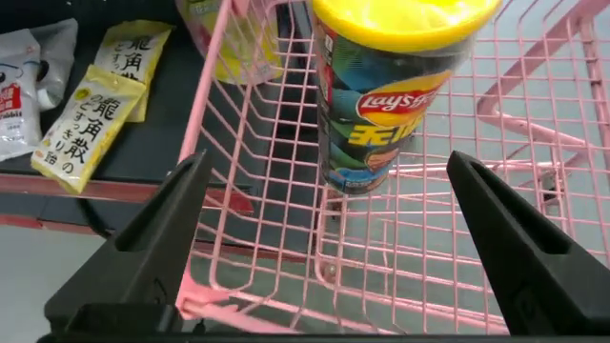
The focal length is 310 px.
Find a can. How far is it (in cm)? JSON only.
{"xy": [395, 43], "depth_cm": 9.8}
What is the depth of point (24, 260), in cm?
103.1
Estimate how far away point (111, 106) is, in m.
0.478
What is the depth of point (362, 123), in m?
0.152
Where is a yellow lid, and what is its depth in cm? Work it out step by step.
Pixel: (391, 25)
Opposite edges: (328, 26), (481, 26)
Apparent span = 481 - 328 = 153 px
Actual span ≈ 4.9 cm
Depth = focal length × actual span / apparent span = 310 × 4.9 / 153 = 9.9 cm
